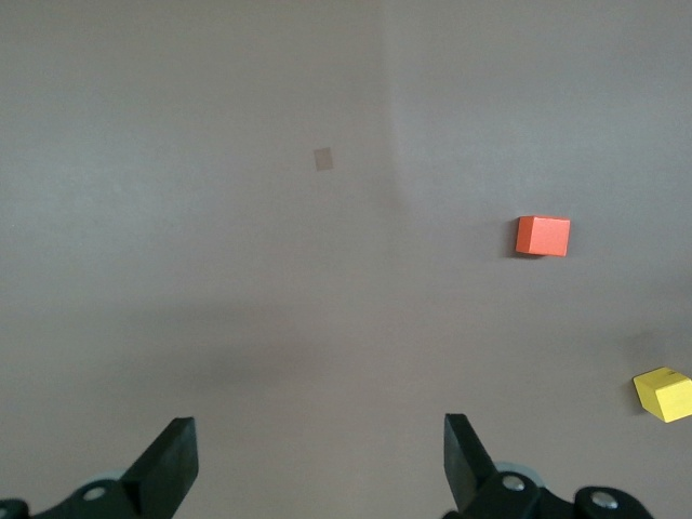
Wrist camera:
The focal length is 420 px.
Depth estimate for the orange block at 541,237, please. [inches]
approx. 21.3 inches
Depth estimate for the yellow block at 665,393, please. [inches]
approx. 21.9 inches
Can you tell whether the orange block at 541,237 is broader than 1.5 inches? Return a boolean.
true
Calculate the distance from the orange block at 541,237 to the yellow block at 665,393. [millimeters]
approx. 273 millimeters
